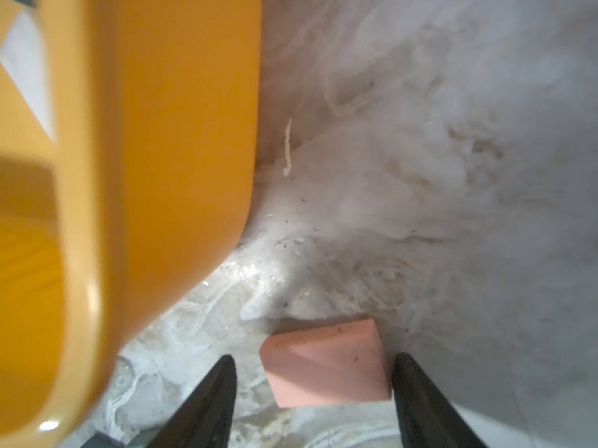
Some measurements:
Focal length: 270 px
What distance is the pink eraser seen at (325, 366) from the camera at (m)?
It's 0.10 m away.
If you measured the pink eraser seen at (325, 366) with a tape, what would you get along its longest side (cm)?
Roughly 4 cm at its longest.
